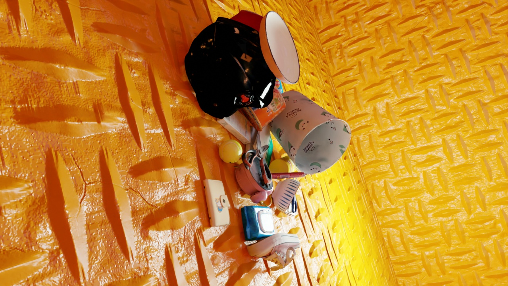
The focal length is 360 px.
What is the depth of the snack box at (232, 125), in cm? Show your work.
Edge pixels: (222, 118), (250, 142)
True span across the line of sight ~ 11.3 cm
Span in pixels = sqrt((250 - 222)**2 + (142 - 118)**2) = 37 px
Depth = focal length * true span / span in pixels = 360 * 11.3 / 37 = 109.9 cm
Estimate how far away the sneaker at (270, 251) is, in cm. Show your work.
Edge pixels: (250, 255), (297, 235)
True span across the line of sight ~ 14.4 cm
Span in pixels = sqrt((297 - 250)**2 + (255 - 235)**2) = 51 px
Depth = focal length * true span / span in pixels = 360 * 14.4 / 51 = 101.6 cm
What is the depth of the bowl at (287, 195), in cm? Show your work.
Edge pixels: (290, 178), (290, 215)
True span across the line of sight ~ 12.5 cm
Span in pixels = 215 - 178 = 37 px
Depth = focal length * true span / span in pixels = 360 * 12.5 / 37 = 121.6 cm
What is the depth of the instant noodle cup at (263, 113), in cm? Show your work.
Edge pixels: (249, 121), (281, 95)
True span across the line of sight ~ 13.4 cm
Span in pixels = sqrt((281 - 249)**2 + (121 - 95)**2) = 41 px
Depth = focal length * true span / span in pixels = 360 * 13.4 / 41 = 117.7 cm
